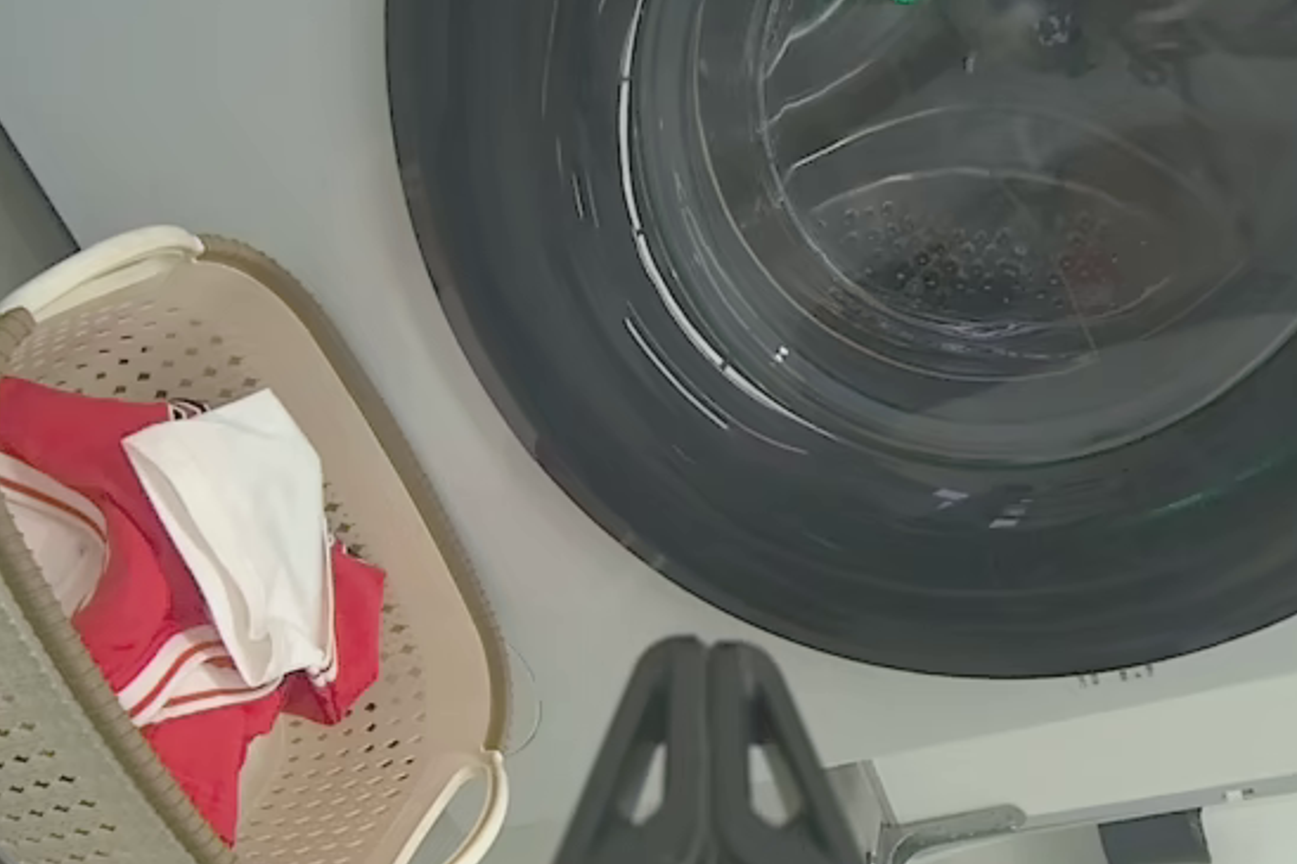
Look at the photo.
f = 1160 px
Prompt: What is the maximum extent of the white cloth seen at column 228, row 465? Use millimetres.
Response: That's around 130 mm.

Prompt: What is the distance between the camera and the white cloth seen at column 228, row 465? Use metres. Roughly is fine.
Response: Looks like 0.49 m.

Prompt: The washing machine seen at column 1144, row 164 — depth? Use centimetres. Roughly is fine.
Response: It's about 49 cm away.

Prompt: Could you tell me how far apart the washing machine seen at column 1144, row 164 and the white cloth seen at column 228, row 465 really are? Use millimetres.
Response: It comes to 408 mm.

